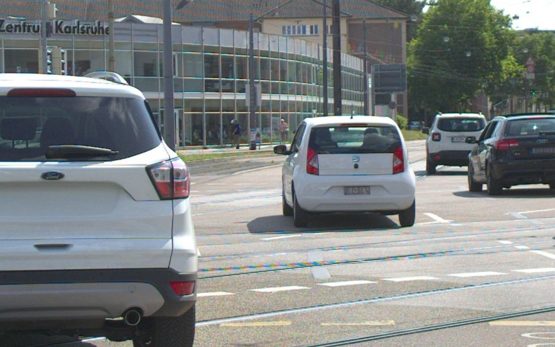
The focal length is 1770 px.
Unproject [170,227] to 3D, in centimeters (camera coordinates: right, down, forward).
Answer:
(-53, 27, 890)

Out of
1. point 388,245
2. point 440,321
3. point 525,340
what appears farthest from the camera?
point 388,245

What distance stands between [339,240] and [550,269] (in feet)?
16.2

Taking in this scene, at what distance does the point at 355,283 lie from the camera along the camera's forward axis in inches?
602

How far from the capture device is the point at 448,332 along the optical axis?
11.9m

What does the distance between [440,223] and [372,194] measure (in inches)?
74.6

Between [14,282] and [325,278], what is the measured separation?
7.46m

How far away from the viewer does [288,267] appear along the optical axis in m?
17.3

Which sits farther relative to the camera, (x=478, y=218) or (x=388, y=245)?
(x=478, y=218)

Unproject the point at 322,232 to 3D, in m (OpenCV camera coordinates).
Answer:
(0.57, 0.75, 22.67)

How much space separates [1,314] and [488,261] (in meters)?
9.45

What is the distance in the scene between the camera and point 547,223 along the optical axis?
23.7m

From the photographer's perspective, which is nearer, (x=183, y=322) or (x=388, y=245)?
(x=183, y=322)

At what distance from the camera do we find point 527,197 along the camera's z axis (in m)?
30.5

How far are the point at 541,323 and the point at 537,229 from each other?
34.3ft

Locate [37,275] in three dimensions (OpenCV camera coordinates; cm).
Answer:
(-117, 50, 864)

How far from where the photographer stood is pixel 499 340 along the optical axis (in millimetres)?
11538

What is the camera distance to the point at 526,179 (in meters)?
30.8

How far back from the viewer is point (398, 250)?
1918cm

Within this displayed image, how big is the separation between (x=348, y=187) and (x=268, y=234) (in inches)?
48.5

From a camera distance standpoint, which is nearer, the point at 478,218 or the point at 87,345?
the point at 87,345

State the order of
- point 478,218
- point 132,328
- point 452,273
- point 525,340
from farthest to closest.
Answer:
point 478,218 → point 452,273 → point 525,340 → point 132,328

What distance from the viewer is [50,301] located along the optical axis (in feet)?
28.4
